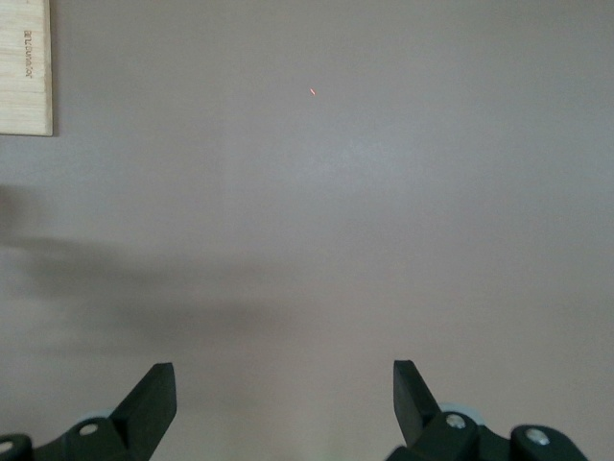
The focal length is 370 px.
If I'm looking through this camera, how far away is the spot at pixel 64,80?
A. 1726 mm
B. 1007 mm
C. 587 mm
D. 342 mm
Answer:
C.
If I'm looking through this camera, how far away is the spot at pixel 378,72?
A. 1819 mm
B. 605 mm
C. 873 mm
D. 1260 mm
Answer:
B.
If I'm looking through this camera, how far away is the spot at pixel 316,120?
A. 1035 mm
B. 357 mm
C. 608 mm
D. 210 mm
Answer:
C.
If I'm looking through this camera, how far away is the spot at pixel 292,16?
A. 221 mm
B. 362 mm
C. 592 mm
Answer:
C.
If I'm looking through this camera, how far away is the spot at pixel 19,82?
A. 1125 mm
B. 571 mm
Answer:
B.
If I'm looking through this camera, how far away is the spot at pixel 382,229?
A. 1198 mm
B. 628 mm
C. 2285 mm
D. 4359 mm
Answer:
B.
